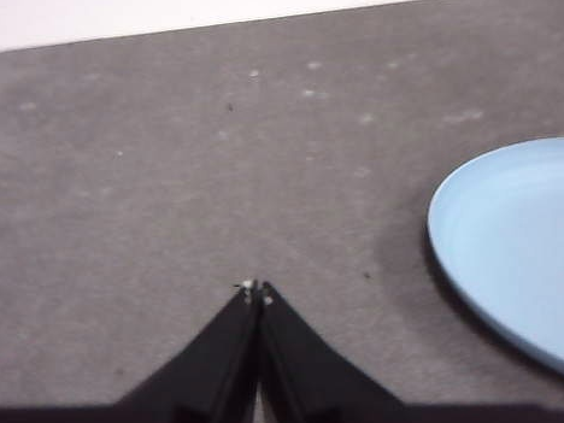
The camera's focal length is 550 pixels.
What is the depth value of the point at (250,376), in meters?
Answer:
0.110 m
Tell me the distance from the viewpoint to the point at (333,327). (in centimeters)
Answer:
28.2 cm
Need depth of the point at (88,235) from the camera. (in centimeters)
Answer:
36.2 cm
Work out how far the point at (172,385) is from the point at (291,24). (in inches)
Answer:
27.0 in
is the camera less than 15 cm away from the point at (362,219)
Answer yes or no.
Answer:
no
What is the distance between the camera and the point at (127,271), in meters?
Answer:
0.328 m
